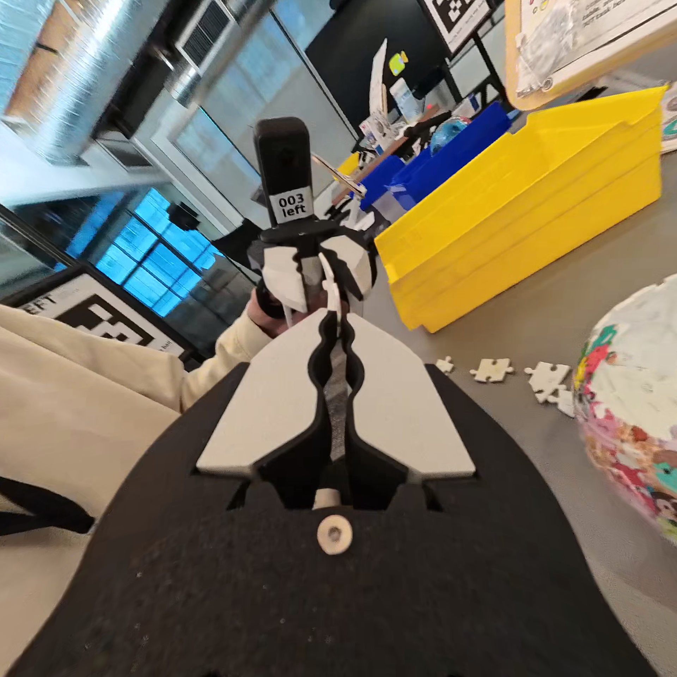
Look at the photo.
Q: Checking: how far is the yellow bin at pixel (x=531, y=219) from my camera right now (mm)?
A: 295
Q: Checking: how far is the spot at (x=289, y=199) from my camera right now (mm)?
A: 265
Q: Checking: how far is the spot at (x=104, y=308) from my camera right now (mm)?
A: 631
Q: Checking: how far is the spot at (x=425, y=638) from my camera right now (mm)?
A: 39
